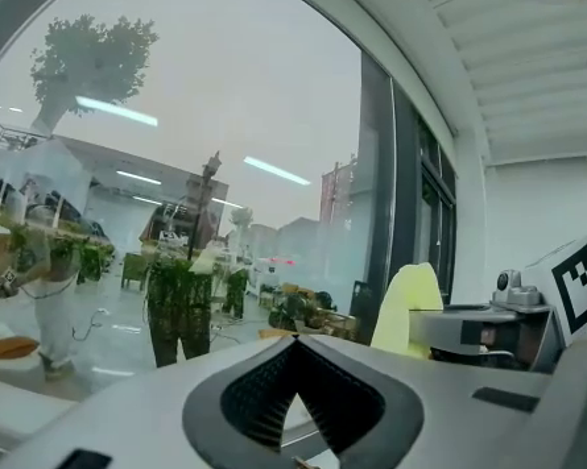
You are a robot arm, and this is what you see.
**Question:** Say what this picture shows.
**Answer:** A dark gripper is in front of a large window that reflects a bright room, with a pale yellow object and some equipment to the right.

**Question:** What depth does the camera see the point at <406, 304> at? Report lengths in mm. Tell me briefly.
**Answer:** I'd estimate 146 millimeters.

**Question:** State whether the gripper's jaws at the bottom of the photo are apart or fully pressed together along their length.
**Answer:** Apart, with a gap between them

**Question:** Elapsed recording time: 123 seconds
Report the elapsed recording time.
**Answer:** The elapsed recording time is 123 seconds.

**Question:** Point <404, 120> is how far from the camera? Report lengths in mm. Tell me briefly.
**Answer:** The camera is 971 millimeters from point <404, 120>.

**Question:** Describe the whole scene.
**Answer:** A gripper with dark, curved fingers reaches over a light grey surface beside a large window. The glass shows a tree and a grey sky outside, mixed with reflections of ceiling lights and people indoors. On the right are a pale yellow object, some grey and black equipment, and part of a black-and-white square marker.

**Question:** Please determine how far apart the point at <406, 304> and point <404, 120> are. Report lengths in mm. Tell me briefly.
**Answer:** roughly 1214 millimeters

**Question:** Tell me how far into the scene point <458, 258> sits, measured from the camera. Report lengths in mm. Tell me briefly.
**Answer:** Close to 1321 millimeters.

